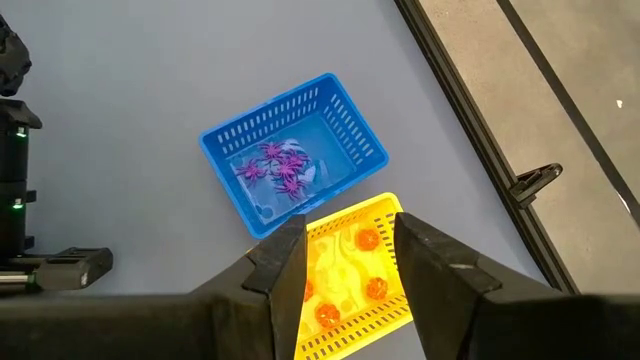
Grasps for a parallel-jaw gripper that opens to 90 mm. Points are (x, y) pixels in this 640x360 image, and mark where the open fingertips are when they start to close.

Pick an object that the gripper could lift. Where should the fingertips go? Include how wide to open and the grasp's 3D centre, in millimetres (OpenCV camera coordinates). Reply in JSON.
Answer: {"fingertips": [[273, 88], [276, 143]], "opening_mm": 64, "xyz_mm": [-44, -67, 345]}

